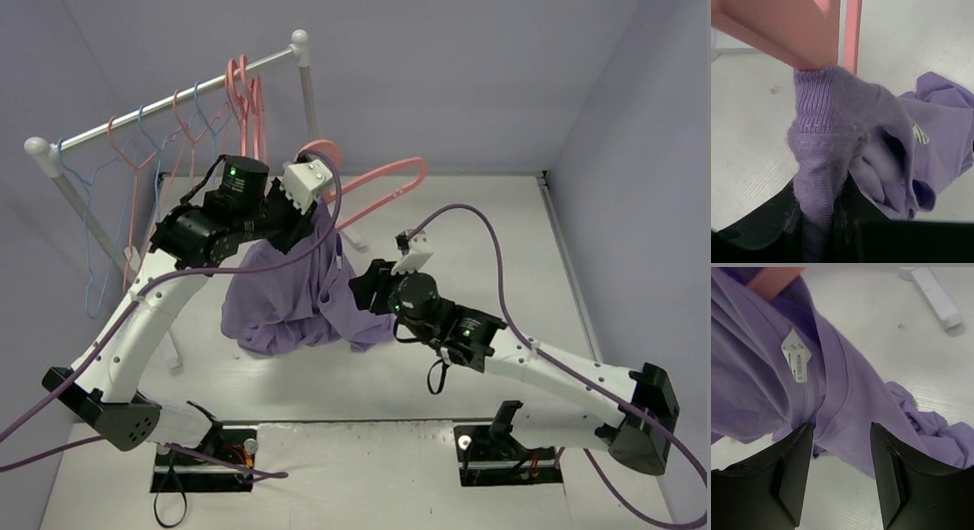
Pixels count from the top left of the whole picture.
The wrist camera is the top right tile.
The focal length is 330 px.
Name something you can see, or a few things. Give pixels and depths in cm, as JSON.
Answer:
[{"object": "purple fabric t-shirt", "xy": [938, 131], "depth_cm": 38.5}]

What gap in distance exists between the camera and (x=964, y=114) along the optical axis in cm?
38.6

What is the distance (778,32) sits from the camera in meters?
0.066

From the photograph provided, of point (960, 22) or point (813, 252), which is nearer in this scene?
point (813, 252)

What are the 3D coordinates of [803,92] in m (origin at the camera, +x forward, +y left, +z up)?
(0.091, 0.011, 0.011)

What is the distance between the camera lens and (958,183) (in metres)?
0.449

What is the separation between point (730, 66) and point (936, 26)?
32.1 cm

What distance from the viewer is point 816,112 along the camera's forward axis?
3.56 inches

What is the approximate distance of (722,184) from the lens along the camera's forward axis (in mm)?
492

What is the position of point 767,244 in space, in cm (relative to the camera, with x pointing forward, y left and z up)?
(6.1, 1.4, -2.1)

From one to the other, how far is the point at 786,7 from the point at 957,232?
55 millimetres

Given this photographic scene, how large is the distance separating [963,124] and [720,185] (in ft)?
1.174

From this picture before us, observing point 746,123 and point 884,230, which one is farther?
point 746,123

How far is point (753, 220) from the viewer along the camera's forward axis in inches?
3.28

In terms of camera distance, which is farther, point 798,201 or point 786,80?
point 786,80

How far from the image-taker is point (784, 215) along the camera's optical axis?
0.088m

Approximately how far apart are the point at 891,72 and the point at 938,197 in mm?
191

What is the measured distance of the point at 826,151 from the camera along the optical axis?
90mm
